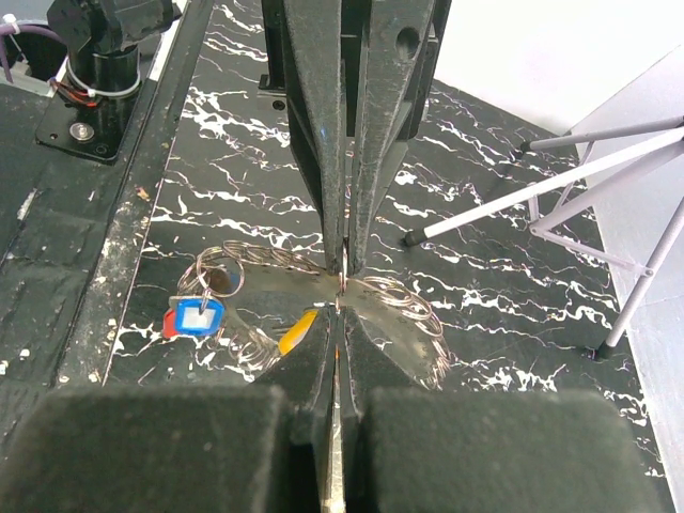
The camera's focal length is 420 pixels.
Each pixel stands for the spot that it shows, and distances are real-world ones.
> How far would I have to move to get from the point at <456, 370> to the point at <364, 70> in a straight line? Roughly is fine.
42 cm
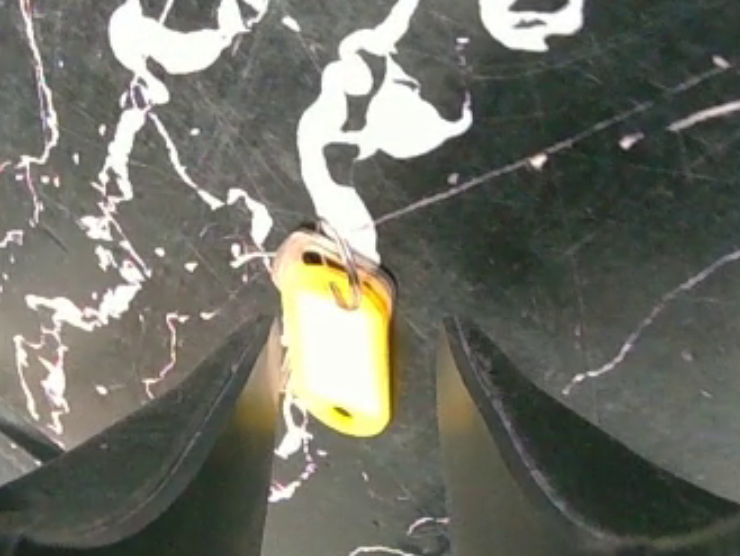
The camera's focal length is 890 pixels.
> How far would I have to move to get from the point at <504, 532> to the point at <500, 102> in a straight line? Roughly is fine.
7 cm
